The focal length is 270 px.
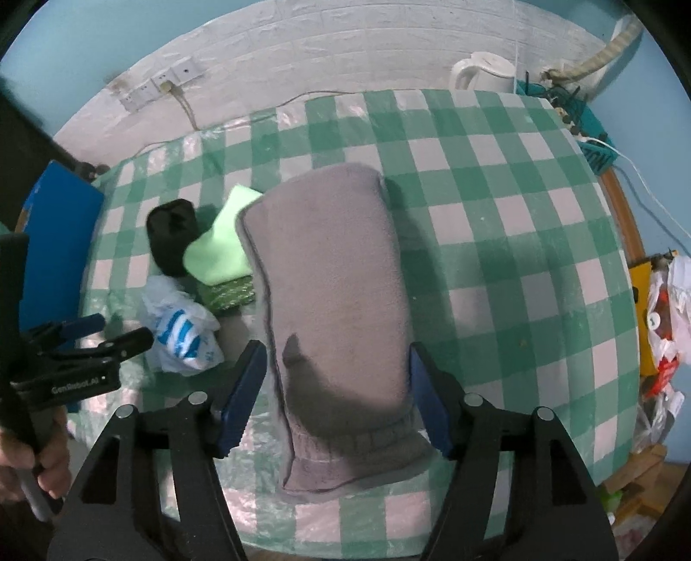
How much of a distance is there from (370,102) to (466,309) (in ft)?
0.681

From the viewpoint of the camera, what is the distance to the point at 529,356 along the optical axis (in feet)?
0.497

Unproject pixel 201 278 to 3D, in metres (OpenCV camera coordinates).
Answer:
(-0.102, -0.001, 0.189)

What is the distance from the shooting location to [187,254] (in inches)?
7.46

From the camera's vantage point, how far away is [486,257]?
180mm

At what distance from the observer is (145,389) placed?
0.188 m

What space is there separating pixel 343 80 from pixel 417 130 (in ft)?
2.049

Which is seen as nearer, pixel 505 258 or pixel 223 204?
pixel 505 258

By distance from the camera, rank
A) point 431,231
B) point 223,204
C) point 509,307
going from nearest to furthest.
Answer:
1. point 509,307
2. point 431,231
3. point 223,204

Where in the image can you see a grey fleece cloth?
(332, 310)

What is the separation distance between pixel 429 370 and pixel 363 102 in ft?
0.795

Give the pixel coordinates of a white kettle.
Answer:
(484,70)

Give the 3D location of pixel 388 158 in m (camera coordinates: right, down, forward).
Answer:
(0.047, -0.107, 0.215)

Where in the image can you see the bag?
[181,327]

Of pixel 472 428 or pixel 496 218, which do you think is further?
pixel 496 218

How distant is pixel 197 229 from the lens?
199 millimetres

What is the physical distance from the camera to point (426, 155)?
209 mm

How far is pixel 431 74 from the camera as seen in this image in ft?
1.911

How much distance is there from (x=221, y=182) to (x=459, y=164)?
0.224 meters

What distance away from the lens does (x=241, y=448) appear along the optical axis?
163 mm
